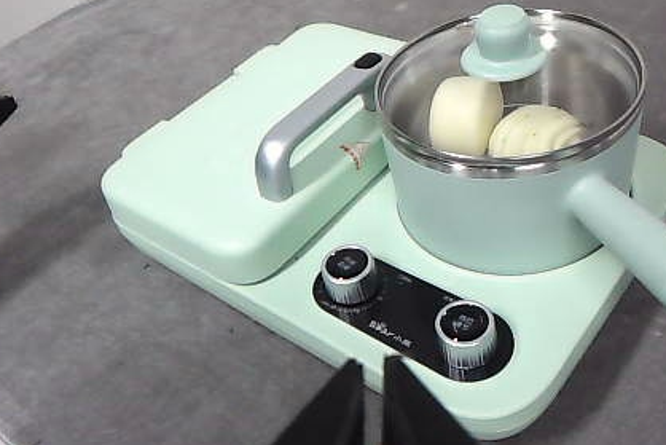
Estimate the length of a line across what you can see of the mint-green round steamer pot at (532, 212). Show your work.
Actual size ≈ 14.8 cm
Edges: (404, 225), (637, 141)
Apparent size = √((637 − 404)² + (225 − 141)²) = 248 px
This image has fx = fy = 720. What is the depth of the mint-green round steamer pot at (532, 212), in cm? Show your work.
Distance = focal length × actual size ÷ apparent size = 720 × 14.8 ÷ 248 = 43.0 cm
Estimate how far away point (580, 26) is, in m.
0.456
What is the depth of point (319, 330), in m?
0.427
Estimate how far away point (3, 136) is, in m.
0.755
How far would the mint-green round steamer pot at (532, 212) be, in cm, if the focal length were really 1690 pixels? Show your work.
Distance = focal length × actual size ÷ apparent size = 1690 × 14.8 ÷ 248 = 100.9 cm
